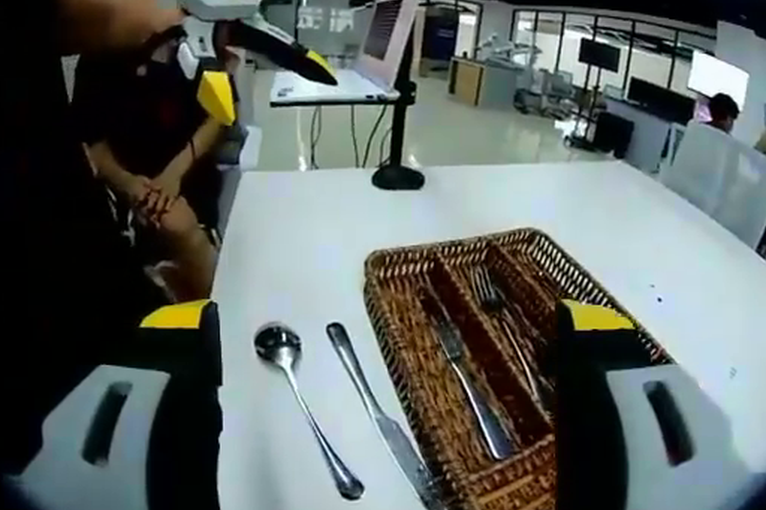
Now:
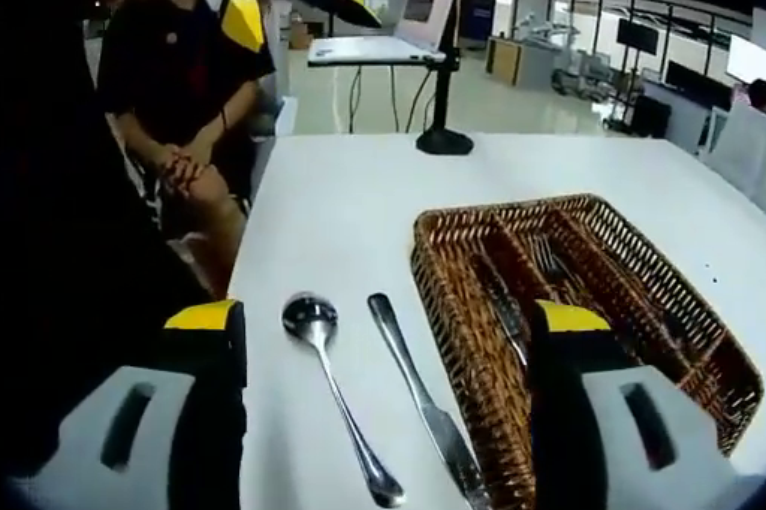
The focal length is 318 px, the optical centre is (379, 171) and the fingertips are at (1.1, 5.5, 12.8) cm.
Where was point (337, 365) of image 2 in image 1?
[303, 385]
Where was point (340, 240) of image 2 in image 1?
[302, 273]
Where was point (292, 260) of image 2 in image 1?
[262, 292]
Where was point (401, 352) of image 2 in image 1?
[356, 371]
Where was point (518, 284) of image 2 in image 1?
[459, 313]
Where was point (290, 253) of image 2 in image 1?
[260, 285]
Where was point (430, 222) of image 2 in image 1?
[378, 260]
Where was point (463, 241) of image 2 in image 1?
[410, 275]
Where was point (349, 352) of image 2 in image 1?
[314, 374]
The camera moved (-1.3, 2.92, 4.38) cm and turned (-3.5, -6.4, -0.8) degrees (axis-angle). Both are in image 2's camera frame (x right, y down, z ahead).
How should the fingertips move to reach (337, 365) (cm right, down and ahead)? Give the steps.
Match in image 1: (303, 385)
Lens distortion: too large to triangulate
Depth ≈ 22.2 cm
Right of the camera ≈ -3.5 cm
Down from the camera ≈ 15.9 cm
Offset = (right, down, depth) − fingertips = (-3.5, 15.9, 22.2) − (1.1, 5.5, 12.8) = (-4.6, 10.4, 9.4) cm
Between the fingers? no
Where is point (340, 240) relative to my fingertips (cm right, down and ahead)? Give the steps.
Match in image 1: (302, 273)
Lens distortion: too large to triangulate
Depth ≈ 37.4 cm
Right of the camera ≈ -4.8 cm
Down from the camera ≈ 8.2 cm
Offset = (right, down, depth) − fingertips = (-4.8, 8.2, 37.4) − (1.1, 5.5, 12.8) = (-5.9, 2.7, 24.6) cm
Between the fingers? no
